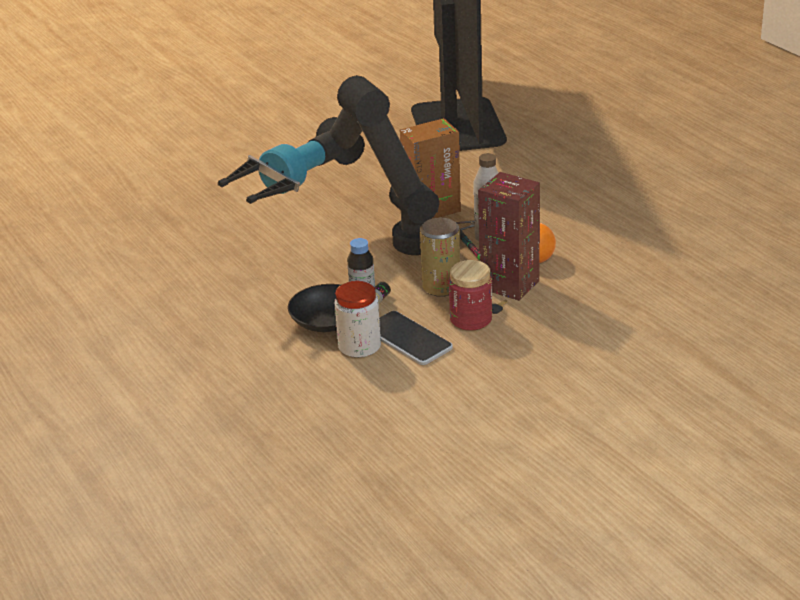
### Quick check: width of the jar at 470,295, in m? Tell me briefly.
My estimate is 0.07 m.

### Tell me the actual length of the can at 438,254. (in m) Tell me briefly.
It's about 0.13 m long.

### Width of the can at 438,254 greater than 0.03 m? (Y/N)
Y

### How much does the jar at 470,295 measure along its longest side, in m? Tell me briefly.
Roughly 0.11 m at its longest.

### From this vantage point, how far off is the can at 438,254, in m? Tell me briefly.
Roughly 2.45 m from the viewpoint.

